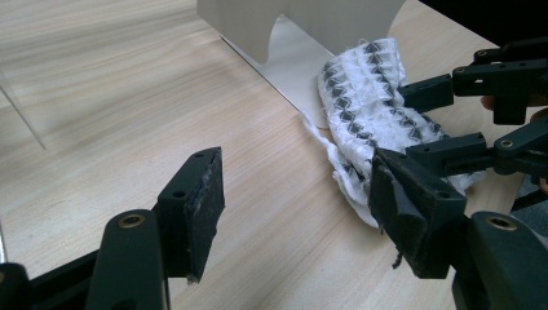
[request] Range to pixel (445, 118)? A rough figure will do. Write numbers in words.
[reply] Two hundred forty-eight millimetres
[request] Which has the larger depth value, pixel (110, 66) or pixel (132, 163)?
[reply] Pixel (110, 66)
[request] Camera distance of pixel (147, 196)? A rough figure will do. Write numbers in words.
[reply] One hundred forty-nine millimetres
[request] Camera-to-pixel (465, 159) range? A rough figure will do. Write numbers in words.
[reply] One hundred fifty-five millimetres
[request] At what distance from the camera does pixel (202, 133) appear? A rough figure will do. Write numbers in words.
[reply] One hundred eighty-two millimetres
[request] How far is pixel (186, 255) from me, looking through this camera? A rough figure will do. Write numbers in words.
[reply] Seventy-two millimetres
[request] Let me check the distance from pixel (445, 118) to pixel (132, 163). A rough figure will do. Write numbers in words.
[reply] Two hundred fifty-two millimetres
